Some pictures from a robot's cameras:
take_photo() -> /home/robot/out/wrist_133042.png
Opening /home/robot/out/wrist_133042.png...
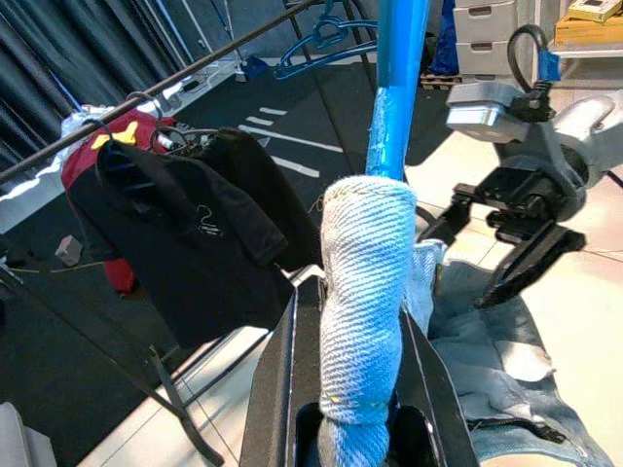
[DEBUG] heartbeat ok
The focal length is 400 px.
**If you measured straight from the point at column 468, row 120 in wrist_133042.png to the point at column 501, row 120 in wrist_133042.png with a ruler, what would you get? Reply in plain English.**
Taking depth into account, the point at column 468, row 120 in wrist_133042.png and the point at column 501, row 120 in wrist_133042.png are 2.0 cm apart.

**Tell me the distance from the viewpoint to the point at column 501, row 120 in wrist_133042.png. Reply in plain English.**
From the lens, the point at column 501, row 120 in wrist_133042.png is about 26.5 cm away.

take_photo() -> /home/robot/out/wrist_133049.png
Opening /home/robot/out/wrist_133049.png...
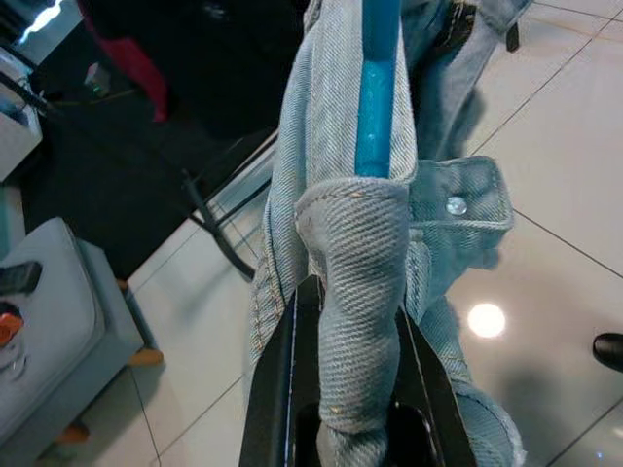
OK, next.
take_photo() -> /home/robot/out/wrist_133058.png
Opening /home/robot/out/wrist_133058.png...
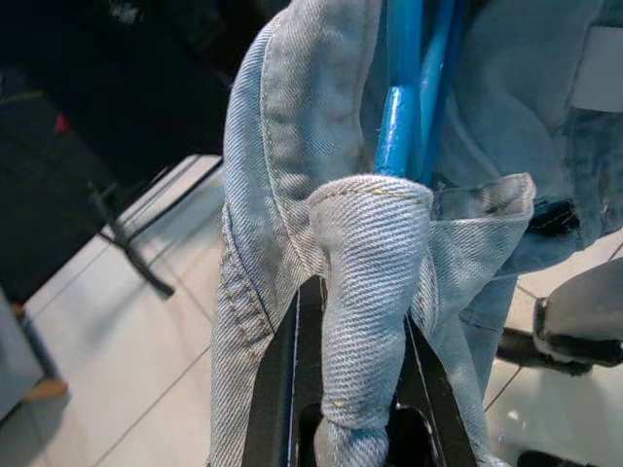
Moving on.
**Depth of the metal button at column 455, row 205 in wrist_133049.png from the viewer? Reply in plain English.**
The estimated depth of the metal button at column 455, row 205 in wrist_133049.png from the camera is 12.9 cm.

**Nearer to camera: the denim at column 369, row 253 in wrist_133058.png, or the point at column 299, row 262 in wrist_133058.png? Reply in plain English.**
Comparing the denim at column 369, row 253 in wrist_133058.png with the point at column 299, row 262 in wrist_133058.png, the nearer to the camera is the denim at column 369, row 253 in wrist_133058.png.

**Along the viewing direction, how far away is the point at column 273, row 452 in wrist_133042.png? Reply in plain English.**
The point at column 273, row 452 in wrist_133042.png lies at roughly 6.2 cm from the camera.

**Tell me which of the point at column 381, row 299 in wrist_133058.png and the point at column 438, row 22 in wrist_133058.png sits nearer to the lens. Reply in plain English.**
The nearer to the camera, of the point at column 381, row 299 in wrist_133058.png and the point at column 438, row 22 in wrist_133058.png, is the point at column 381, row 299 in wrist_133058.png.

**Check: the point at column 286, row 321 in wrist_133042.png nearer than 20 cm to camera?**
Yes

